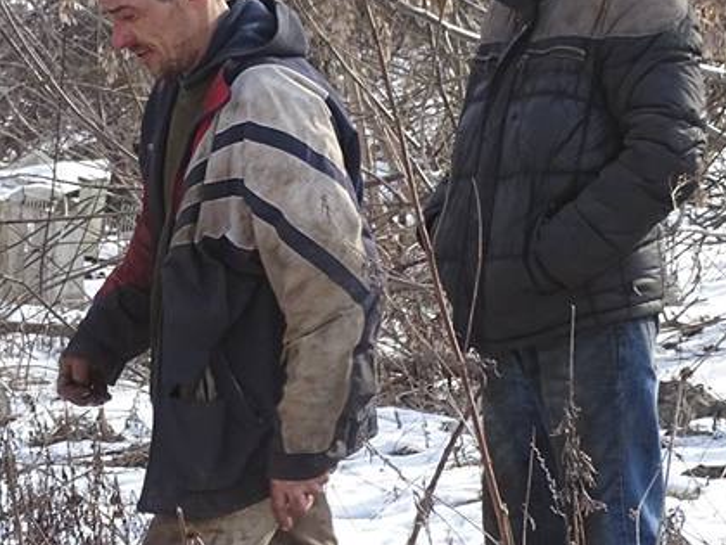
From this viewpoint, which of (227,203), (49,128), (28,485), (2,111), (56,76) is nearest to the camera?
(227,203)

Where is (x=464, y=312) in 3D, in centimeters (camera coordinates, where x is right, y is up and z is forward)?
(19, -7, 760)

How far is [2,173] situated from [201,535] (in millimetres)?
10941

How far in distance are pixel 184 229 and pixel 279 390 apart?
32 centimetres

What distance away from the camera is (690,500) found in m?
13.0

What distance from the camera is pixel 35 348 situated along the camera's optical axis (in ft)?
58.0

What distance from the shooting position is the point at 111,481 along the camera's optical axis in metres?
10.2

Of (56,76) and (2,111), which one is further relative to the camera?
(2,111)

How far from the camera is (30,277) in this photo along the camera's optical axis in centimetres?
1756

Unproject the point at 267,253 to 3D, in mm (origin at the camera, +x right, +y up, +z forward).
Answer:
(-158, 31, 6731)

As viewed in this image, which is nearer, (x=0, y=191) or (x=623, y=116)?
(x=623, y=116)

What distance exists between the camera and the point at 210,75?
700 cm

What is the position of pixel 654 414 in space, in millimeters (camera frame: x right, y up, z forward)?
(527, -256, 7373)

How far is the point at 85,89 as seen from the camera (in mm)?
15234

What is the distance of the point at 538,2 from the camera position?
759 cm

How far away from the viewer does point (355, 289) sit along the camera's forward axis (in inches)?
267

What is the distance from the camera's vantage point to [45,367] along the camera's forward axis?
1726cm

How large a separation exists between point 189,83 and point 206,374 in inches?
21.4

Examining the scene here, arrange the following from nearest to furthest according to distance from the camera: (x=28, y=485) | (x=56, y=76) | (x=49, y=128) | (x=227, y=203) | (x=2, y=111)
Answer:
(x=227, y=203), (x=28, y=485), (x=56, y=76), (x=49, y=128), (x=2, y=111)

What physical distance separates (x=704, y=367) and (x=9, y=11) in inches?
175

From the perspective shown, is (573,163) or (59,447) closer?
(573,163)

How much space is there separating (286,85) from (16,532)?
2563mm

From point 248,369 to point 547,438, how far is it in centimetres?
83
